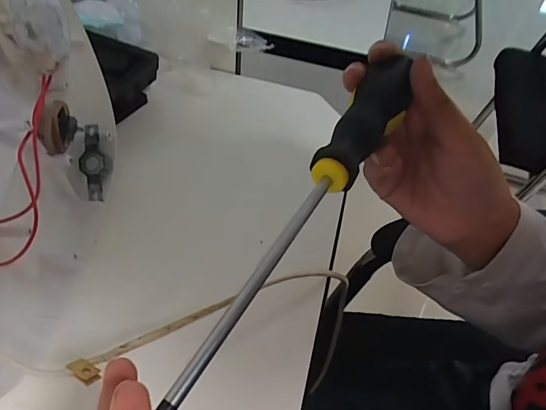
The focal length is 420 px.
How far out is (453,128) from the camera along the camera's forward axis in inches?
9.03

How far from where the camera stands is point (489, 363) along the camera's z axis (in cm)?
46.1

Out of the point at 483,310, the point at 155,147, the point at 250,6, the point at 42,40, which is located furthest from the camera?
the point at 250,6

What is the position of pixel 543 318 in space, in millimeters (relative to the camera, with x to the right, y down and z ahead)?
(204, 86, 316)

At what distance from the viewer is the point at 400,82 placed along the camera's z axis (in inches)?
8.84

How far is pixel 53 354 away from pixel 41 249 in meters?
0.070

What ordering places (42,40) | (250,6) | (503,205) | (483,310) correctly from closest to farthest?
(42,40), (503,205), (483,310), (250,6)

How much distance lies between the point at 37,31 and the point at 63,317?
0.164m

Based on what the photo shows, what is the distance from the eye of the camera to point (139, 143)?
1.291 feet

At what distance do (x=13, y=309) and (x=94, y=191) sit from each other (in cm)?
9.8

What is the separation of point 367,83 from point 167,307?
0.182m

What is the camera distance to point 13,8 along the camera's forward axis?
20.8cm

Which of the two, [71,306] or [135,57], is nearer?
[71,306]

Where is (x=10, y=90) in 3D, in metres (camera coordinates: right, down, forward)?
(-0.152, -0.066, 0.243)

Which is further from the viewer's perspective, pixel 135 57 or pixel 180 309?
pixel 135 57

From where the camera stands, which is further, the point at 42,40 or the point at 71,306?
the point at 71,306

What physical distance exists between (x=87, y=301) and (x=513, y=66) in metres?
1.269

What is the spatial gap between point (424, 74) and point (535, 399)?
0.739 feet

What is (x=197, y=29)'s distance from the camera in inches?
15.67

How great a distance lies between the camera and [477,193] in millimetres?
245

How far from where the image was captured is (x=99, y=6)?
0.421 metres

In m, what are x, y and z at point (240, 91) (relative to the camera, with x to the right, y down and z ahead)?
(-0.037, -0.128, 0.473)

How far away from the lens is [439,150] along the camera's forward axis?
0.239 meters
